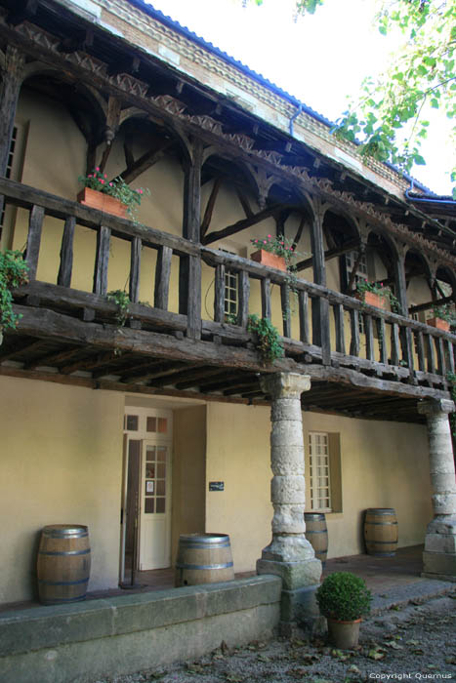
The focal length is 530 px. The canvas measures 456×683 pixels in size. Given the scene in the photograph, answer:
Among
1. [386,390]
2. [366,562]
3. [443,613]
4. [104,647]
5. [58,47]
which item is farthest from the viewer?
[366,562]

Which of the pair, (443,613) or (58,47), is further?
(443,613)

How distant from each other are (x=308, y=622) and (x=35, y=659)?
301cm

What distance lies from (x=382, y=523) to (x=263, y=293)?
20.6 ft

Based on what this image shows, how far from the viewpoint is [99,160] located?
7.39 meters

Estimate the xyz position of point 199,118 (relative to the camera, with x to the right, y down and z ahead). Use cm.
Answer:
(-34, -269, 635)

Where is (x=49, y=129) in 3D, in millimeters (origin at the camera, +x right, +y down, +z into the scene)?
(-2411, -2866, 7098)

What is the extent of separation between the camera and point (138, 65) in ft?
17.8

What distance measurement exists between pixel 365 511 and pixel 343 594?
5972 mm

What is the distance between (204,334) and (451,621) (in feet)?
14.9

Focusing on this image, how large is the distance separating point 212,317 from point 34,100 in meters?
3.90

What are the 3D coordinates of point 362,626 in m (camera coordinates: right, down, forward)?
(1.54, 3.25, 5.99)

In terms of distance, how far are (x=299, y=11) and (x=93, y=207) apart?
292 cm

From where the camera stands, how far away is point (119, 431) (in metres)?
7.45

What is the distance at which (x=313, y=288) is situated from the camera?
282 inches

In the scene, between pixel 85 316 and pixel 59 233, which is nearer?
pixel 85 316

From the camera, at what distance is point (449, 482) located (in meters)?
8.77

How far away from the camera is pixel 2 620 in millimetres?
3746

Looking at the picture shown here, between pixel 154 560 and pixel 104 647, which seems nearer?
pixel 104 647

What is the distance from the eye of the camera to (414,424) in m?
13.0

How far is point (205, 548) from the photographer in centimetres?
561

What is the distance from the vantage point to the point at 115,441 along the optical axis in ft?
24.2

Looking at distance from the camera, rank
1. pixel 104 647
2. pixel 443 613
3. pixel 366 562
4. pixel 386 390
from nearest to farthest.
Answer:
pixel 104 647
pixel 443 613
pixel 386 390
pixel 366 562
